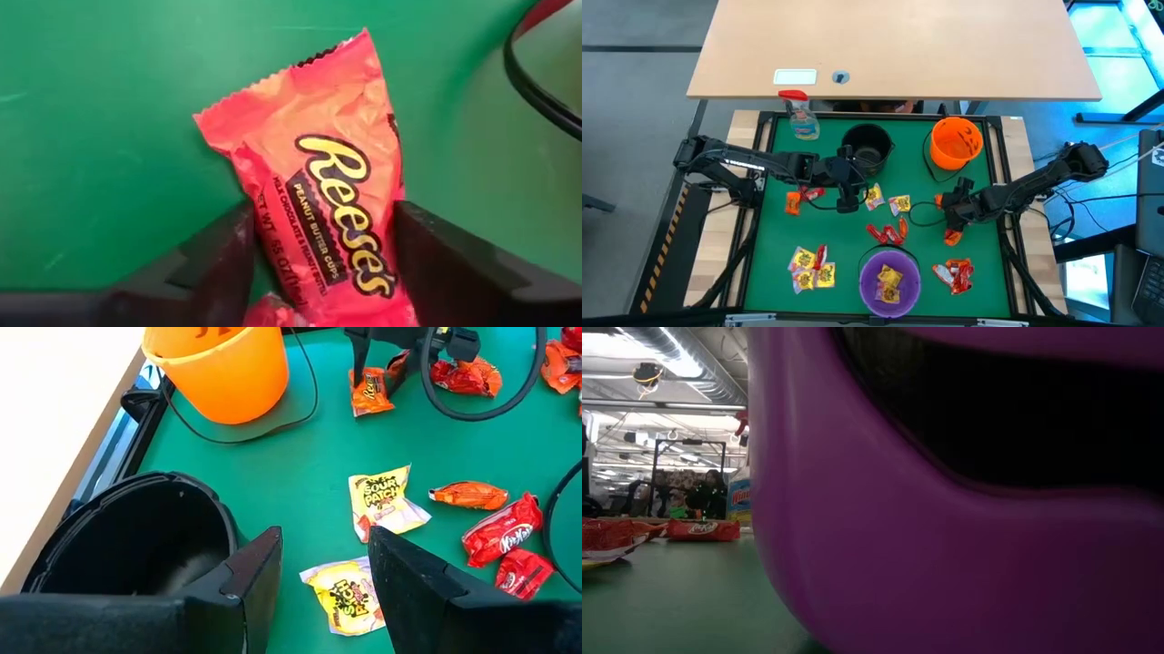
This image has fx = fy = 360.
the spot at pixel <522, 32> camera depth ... 0.133 m
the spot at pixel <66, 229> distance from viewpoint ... 0.093 m
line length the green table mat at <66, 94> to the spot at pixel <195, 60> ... 0.034 m
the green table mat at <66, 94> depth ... 0.093 m
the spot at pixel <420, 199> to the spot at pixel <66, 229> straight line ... 0.105 m
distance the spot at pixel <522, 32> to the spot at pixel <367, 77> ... 0.078 m
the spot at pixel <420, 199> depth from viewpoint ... 0.121 m
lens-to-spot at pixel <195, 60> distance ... 0.102 m
